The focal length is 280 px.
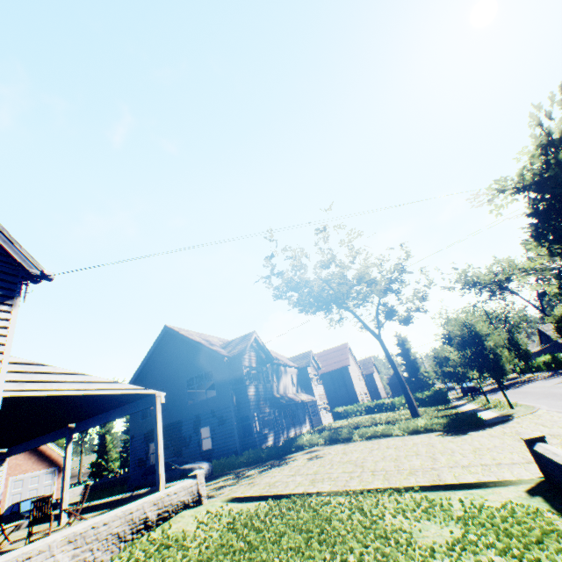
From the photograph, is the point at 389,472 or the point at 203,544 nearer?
the point at 203,544

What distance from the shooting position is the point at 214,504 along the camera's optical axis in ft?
32.1

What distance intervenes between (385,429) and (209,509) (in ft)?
39.5

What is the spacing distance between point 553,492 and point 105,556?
10833 millimetres

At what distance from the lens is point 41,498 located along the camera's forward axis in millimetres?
8586

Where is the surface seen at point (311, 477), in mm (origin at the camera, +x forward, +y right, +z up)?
(10781, 1162, -7530)

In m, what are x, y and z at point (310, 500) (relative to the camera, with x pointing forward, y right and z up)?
(8.46, 0.89, -6.62)

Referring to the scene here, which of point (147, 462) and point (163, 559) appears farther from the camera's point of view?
point (147, 462)

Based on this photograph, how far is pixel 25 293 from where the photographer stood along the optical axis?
794cm

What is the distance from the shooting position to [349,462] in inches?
479

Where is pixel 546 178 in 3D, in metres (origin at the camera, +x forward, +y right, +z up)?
(5.86, 5.54, 2.13)

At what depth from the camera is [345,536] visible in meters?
6.06

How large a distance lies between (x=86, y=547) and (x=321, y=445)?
14.2 meters

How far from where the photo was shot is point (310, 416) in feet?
106

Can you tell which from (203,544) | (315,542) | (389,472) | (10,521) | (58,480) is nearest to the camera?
(315,542)

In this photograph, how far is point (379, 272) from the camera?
3381 centimetres

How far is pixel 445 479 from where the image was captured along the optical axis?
7980mm

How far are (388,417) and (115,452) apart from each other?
51.6 metres

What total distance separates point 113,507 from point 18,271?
10317 mm

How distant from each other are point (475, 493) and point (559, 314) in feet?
106

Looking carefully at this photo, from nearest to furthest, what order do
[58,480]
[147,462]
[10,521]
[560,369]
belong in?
[10,521] < [147,462] < [58,480] < [560,369]

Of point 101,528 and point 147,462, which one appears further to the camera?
point 147,462

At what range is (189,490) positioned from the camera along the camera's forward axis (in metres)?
10.1
